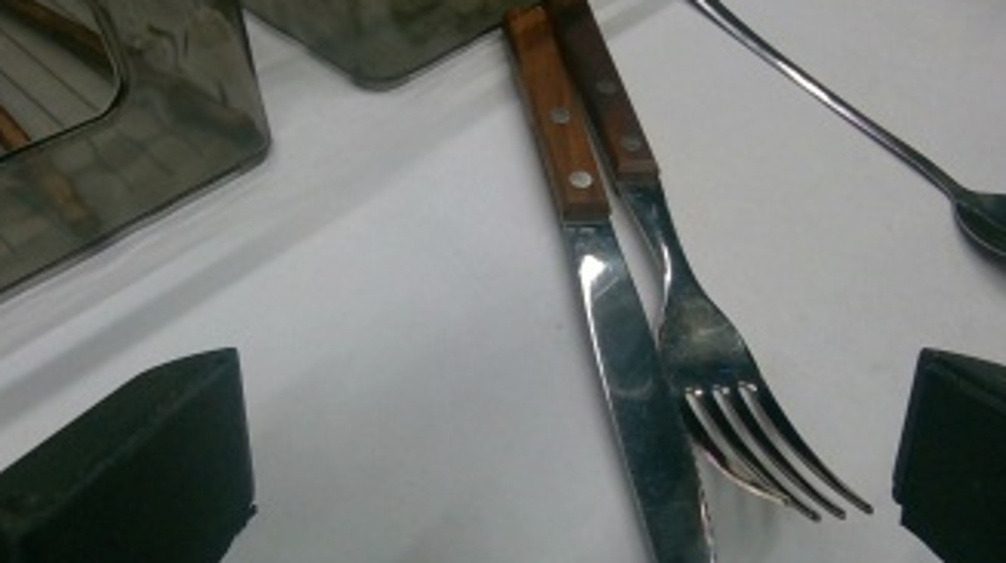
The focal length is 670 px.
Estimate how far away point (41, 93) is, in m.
0.196
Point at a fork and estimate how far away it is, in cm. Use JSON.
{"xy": [742, 432], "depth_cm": 14.3}
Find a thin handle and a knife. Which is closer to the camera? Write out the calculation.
Thin handle: at (558, 121), depth ~ 19.4 cm
Knife: at (644, 410), depth ~ 14.4 cm
Depths: 14.4 < 19.4
Closer to the camera: knife
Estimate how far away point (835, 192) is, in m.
0.200
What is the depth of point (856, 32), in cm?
25.8
